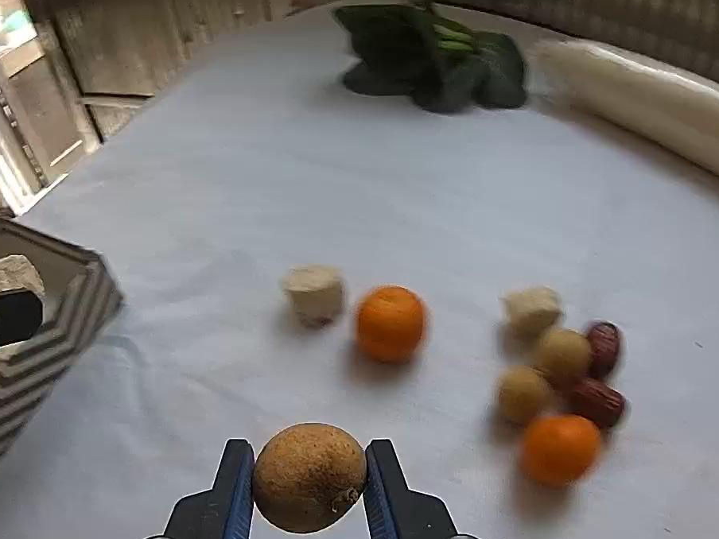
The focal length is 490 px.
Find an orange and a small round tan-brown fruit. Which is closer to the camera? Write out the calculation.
Orange: at (390, 314), depth ≈ 20.4 cm
Small round tan-brown fruit: at (310, 471), depth ≈ 10.6 cm
Compare the depths: 10.6 < 20.4
Answer: small round tan-brown fruit
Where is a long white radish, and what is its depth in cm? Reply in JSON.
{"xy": [685, 113], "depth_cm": 24.8}
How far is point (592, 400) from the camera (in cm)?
17.7
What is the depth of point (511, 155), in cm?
29.9
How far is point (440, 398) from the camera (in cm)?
20.5
